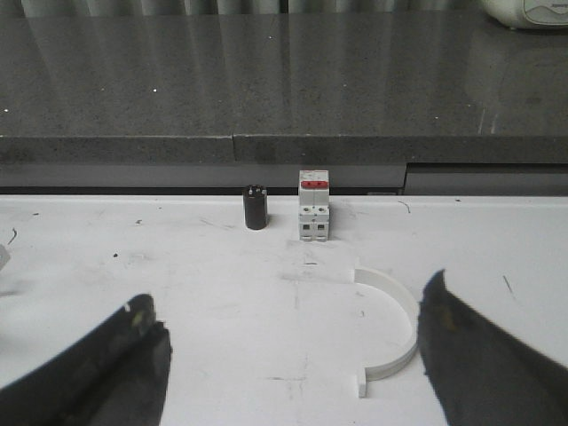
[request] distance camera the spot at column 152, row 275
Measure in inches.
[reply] 19.5
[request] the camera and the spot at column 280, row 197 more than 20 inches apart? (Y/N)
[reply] Y.
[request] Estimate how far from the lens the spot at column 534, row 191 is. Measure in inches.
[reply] 23.2
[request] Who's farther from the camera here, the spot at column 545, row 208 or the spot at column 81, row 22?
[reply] spot at column 81, row 22
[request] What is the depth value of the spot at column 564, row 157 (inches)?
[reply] 21.1
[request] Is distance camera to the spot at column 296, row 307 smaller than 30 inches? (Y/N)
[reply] Y.
